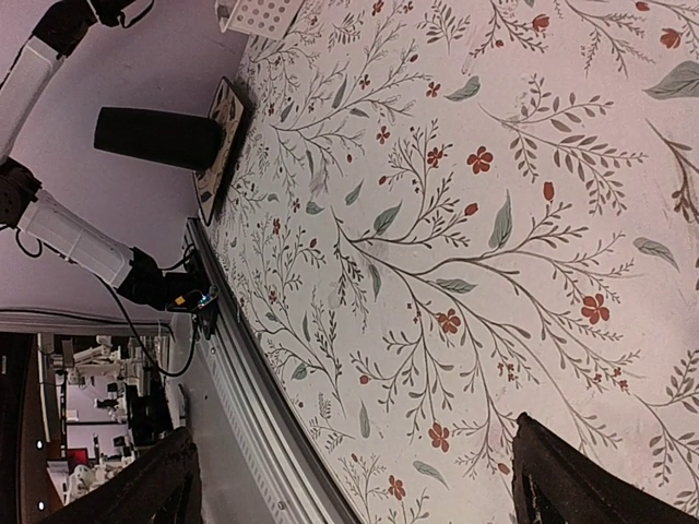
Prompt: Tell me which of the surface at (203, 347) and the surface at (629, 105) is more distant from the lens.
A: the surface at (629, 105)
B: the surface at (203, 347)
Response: B: the surface at (203, 347)

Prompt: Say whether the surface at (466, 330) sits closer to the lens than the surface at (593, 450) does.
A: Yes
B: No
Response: B: No

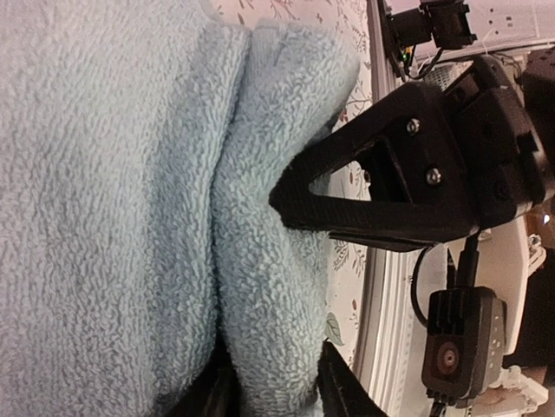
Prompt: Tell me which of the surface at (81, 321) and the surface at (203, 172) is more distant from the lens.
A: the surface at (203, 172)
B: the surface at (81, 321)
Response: A: the surface at (203, 172)

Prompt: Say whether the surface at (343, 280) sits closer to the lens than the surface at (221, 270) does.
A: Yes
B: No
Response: B: No

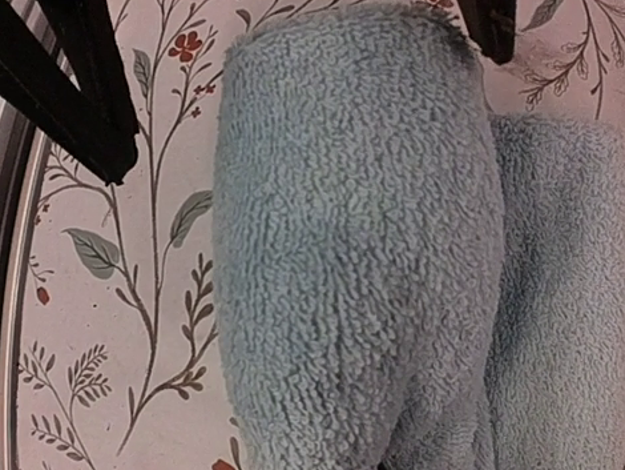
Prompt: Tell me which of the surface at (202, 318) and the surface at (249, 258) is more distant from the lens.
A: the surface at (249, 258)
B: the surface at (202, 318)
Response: B: the surface at (202, 318)

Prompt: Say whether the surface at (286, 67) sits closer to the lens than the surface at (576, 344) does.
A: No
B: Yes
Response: B: Yes

